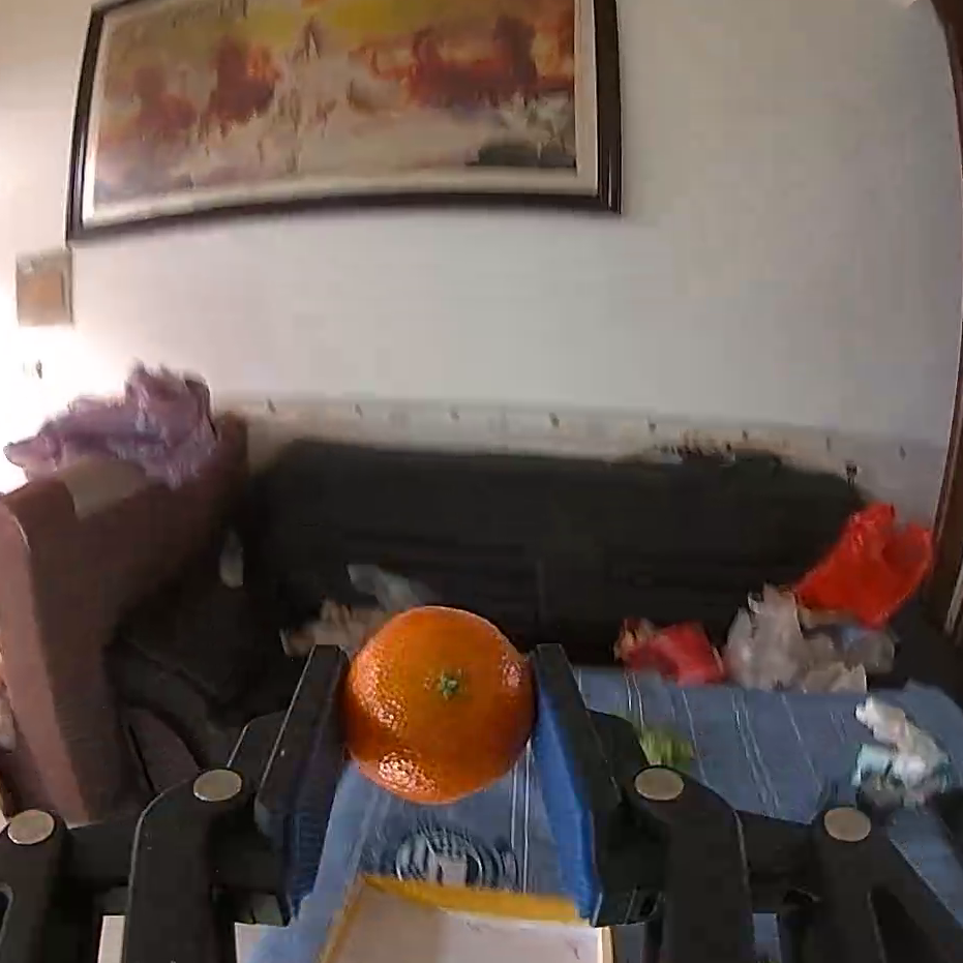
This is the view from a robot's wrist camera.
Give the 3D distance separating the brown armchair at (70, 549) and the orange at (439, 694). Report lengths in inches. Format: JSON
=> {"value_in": 54.0}
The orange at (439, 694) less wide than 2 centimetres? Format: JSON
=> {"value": false}
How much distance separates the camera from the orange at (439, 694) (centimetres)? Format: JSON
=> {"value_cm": 10.3}
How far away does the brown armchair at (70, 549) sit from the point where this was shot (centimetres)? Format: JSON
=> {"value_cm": 121.6}
